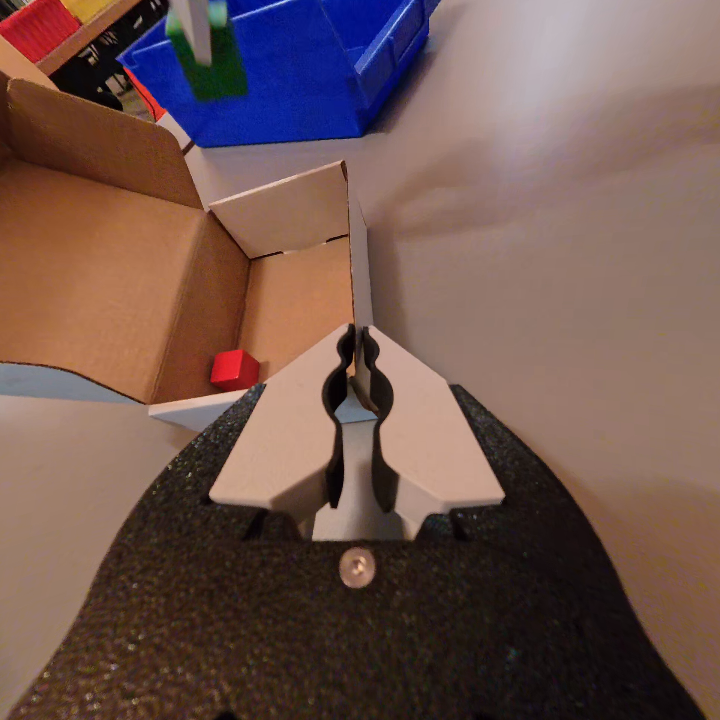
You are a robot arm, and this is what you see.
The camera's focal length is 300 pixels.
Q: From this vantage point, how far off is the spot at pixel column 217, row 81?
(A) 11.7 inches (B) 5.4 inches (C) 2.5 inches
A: (B) 5.4 inches
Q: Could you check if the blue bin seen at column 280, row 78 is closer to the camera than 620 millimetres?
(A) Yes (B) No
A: (A) Yes
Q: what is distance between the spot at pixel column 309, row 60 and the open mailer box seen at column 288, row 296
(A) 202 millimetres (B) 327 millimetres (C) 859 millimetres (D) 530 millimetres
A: (A) 202 millimetres
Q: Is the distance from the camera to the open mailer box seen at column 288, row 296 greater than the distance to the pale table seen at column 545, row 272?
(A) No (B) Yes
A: (B) Yes
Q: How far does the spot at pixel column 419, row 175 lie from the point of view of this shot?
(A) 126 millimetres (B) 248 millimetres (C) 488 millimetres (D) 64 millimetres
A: (B) 248 millimetres
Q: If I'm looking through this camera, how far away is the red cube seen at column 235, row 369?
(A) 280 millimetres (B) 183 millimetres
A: (B) 183 millimetres
